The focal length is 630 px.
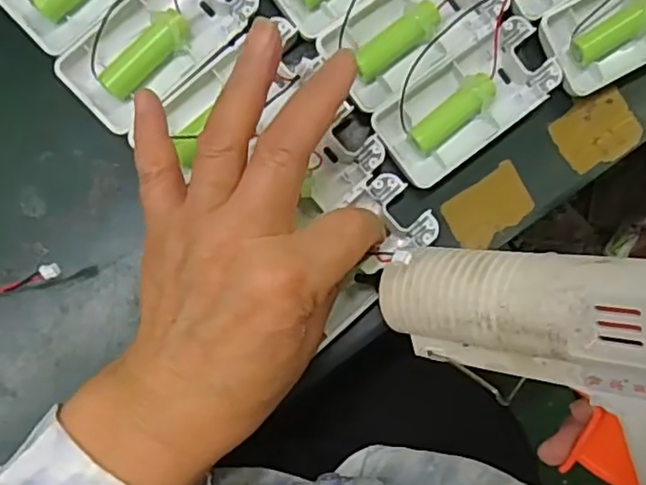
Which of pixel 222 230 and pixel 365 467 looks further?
pixel 365 467

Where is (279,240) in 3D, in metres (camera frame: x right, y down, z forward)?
(-0.016, 0.000, 0.243)

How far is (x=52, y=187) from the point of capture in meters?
0.322

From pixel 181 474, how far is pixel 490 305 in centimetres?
13.8

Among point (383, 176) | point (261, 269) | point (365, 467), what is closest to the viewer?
point (261, 269)

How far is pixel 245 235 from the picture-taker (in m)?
0.243

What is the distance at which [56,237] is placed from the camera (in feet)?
1.049

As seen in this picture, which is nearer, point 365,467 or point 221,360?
point 221,360

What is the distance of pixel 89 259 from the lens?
1.050ft

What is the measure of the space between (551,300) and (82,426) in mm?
185

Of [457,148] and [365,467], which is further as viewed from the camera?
[365,467]

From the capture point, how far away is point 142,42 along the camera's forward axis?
0.310 meters

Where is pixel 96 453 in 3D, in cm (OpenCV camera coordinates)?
(-8.5, 8.1, 24.3)

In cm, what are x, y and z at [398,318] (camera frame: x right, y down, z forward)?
(3.3, 3.3, 26.7)

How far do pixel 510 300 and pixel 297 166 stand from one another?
0.313ft

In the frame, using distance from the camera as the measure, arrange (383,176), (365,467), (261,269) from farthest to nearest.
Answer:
(365,467) > (383,176) > (261,269)

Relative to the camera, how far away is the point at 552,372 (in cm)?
23.2

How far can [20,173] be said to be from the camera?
32.2 cm

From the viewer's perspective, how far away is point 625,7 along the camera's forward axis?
31.6 cm

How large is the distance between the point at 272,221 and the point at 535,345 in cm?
11.0

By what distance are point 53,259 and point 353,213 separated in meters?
0.155

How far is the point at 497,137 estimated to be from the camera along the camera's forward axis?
1.018ft
